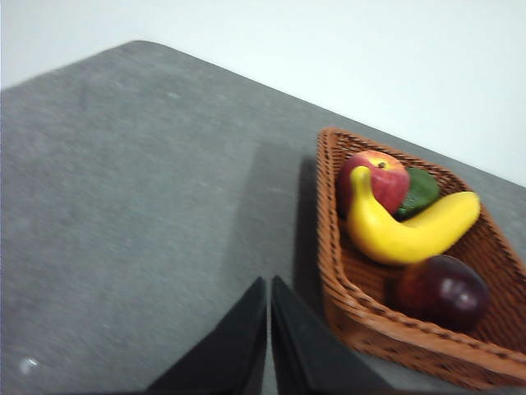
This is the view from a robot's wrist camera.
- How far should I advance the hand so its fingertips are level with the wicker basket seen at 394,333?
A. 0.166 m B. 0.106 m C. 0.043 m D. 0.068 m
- D
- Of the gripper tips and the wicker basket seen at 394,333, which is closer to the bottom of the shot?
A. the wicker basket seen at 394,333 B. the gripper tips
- A
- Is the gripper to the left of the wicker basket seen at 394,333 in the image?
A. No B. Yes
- B
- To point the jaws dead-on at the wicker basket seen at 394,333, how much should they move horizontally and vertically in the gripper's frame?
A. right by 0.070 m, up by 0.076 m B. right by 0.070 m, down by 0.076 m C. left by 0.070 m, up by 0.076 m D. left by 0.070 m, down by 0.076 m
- B
